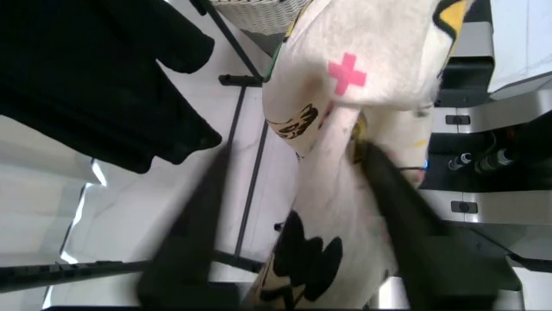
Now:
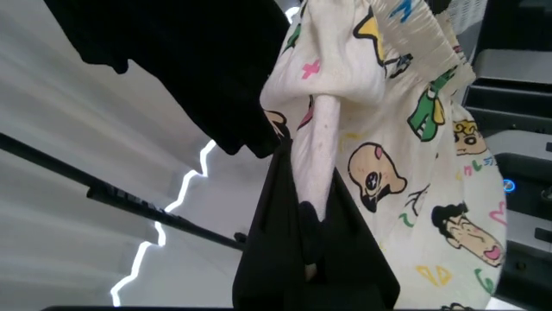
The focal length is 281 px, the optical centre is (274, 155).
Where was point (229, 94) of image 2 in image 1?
[104, 104]
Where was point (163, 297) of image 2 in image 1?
out of view
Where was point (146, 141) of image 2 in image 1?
[11, 166]
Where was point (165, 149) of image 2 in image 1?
[43, 168]
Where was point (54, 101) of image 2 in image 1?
out of view
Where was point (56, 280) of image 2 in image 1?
out of view
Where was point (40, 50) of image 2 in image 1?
out of view
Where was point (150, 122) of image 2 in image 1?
[9, 141]
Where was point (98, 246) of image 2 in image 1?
out of view
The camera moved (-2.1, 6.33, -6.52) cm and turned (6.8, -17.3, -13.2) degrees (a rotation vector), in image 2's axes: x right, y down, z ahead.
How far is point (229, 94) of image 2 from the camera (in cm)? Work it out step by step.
In image 1: (104, 104)
Lens distortion: small
Corrected for the turn = (104, 104) rotated by (-6.8, 17.3, 13.2) degrees = (216, 118)
Disparity in y = 118 − 94 = 24 px
Pixels from centre = 118 − 155 = -37 px
Depth = (focal length × move down − pixels from centre × move ahead) ÷ disparity = (281 × 6.33 − (-37) × (-6.52)) ÷ 24 = (1778.73 − 241.24) ÷ 24 = 1537.49 ÷ 24 = 64.1 cm
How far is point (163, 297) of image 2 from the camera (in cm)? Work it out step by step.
In image 1: out of view, so can't triangulate
Estimated depth ≈ 124.2 cm
